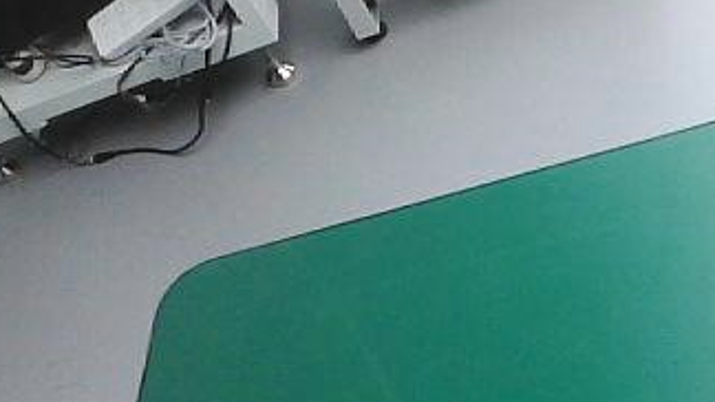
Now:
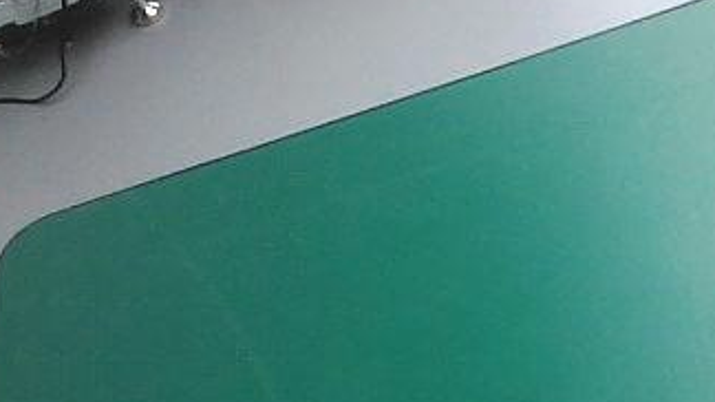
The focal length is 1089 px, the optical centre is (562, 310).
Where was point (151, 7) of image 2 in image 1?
[285, 70]
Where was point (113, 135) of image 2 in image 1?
[242, 188]
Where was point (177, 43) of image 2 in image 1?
[309, 105]
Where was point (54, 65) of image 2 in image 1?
[192, 119]
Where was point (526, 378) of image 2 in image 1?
out of view
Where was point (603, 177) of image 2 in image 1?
out of view
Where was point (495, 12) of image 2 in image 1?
[610, 87]
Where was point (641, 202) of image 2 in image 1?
out of view
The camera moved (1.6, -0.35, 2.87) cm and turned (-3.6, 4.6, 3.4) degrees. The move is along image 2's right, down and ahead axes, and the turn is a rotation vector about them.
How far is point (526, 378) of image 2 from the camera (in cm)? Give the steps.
Match in image 1: out of view, so can't triangulate
Estimated depth ≈ 44.4 cm
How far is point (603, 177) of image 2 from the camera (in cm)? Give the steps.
Match in image 1: out of view, so can't triangulate
Estimated depth ≈ 48.7 cm
